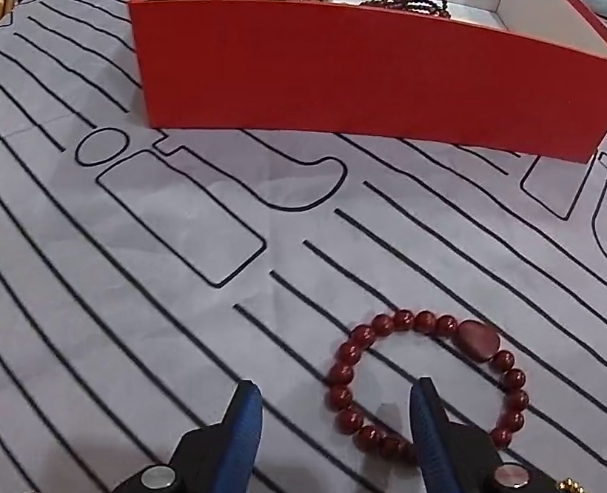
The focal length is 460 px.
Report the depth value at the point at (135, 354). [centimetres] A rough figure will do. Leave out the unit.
14
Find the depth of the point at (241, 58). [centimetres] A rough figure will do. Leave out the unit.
17
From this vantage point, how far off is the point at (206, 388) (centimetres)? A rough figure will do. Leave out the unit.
14
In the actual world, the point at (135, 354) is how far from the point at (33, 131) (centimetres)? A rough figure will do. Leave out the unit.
13
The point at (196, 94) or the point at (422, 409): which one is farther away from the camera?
point at (196, 94)
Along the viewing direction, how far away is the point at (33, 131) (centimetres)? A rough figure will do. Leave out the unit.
19
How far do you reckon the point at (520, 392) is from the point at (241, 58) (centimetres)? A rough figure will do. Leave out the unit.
16
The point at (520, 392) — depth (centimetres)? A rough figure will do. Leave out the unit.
13
